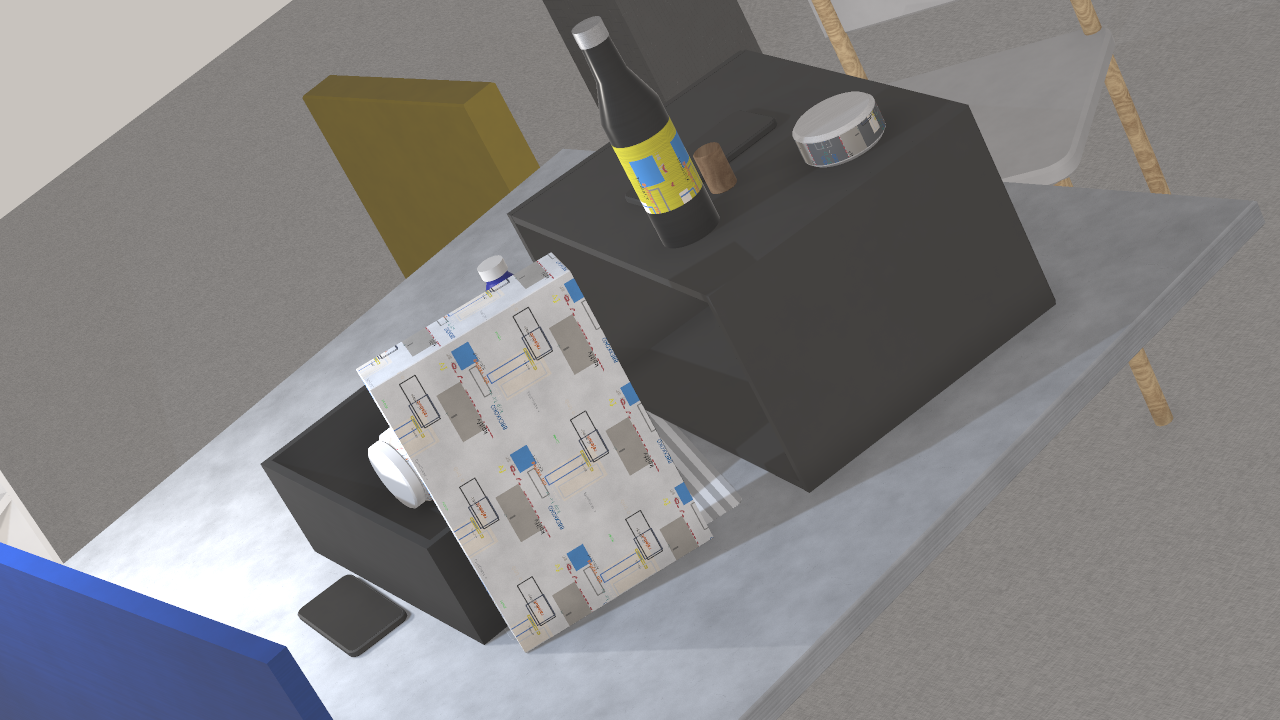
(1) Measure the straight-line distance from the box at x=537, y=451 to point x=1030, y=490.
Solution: I'd say 1.67 metres.
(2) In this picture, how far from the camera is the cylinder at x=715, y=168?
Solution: 2.66 metres or so.
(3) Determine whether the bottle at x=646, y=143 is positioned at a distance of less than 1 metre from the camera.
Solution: Nope.
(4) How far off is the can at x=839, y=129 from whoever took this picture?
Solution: Roughly 2.59 metres from the viewpoint.
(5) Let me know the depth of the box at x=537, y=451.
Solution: Around 2.52 metres.
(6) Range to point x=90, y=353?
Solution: 6.18 metres from the camera.
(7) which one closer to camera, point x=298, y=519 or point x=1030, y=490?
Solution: It's point x=298, y=519.
